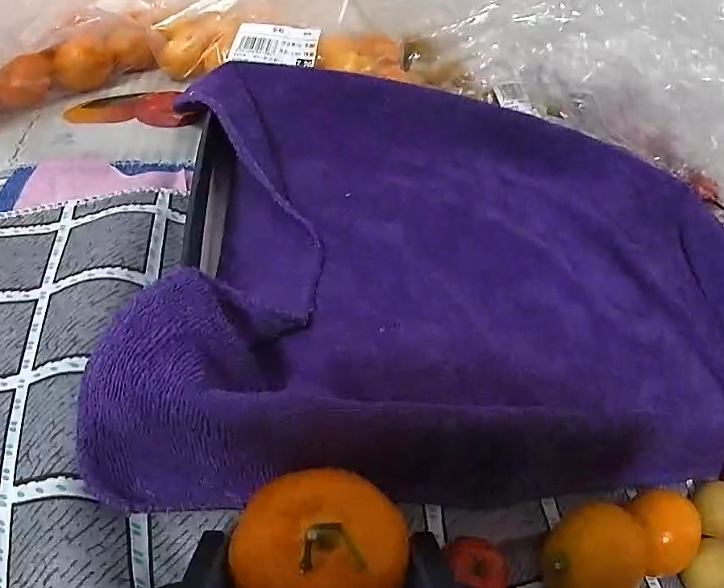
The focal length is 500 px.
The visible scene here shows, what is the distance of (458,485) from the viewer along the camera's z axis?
12.8cm

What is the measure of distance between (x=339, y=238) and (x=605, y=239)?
158 mm

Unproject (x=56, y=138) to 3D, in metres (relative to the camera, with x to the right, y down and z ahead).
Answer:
(-0.155, -0.093, 0.220)

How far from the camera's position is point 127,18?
288mm

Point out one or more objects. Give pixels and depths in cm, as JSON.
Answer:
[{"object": "purple towel", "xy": [488, 295], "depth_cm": 19.8}, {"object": "big stemmed orange", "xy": [318, 556], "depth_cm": 8.6}, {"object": "small red fruit", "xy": [479, 569], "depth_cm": 10.9}, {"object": "dark-edged tray", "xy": [200, 198], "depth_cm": 15.9}]

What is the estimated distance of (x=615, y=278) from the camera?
0.24m

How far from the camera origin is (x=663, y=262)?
27.3 cm

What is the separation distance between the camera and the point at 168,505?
11.2 cm

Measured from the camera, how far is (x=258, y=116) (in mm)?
221

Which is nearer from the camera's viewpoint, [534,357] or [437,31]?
[534,357]

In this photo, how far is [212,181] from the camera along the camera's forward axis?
0.592 feet

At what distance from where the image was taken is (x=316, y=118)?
0.24m

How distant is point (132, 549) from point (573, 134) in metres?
0.31

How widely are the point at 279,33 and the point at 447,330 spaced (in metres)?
0.22

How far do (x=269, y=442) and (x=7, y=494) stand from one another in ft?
0.25

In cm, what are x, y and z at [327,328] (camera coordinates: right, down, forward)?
(-1.1, 1.2, 16.5)

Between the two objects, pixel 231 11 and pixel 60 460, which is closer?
pixel 60 460

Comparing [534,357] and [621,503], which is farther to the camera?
[534,357]
